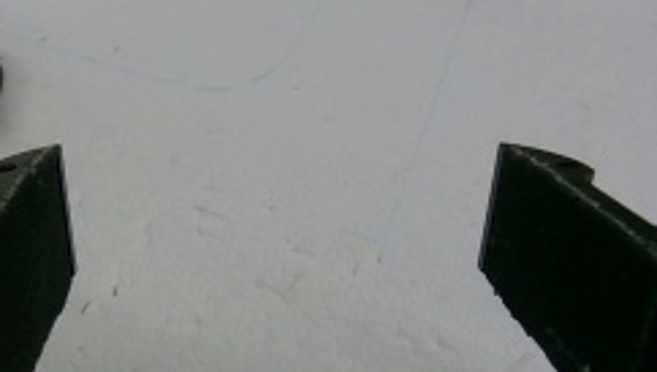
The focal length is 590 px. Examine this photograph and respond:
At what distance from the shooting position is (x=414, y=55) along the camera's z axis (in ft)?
0.95

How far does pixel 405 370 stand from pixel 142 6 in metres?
0.23

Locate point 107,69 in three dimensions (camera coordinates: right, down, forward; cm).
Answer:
(-10.1, -5.3, 25.8)

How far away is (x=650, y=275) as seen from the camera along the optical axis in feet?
0.26

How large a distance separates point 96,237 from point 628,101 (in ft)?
0.76

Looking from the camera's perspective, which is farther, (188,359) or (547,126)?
(547,126)

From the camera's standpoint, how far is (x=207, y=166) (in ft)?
0.73

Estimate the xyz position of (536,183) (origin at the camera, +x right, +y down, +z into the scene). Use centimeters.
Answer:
(3.3, 0.0, 10.2)

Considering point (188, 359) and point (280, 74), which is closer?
point (188, 359)

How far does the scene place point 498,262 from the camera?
113mm

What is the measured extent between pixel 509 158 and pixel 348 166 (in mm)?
123

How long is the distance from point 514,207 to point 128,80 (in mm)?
197

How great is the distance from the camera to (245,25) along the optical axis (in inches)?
11.69

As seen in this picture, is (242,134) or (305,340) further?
(242,134)

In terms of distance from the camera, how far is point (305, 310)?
0.18m

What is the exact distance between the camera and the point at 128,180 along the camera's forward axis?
212 millimetres

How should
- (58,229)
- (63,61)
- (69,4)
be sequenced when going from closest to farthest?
(58,229) → (63,61) → (69,4)

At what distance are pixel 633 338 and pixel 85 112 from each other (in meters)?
0.21

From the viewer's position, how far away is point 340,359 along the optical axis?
0.17 meters

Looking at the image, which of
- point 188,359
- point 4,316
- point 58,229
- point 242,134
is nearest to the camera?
point 4,316

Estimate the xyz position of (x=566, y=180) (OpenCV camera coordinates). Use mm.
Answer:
(36, -1, 98)

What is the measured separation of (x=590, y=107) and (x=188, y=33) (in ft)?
0.60

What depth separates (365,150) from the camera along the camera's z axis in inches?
9.39
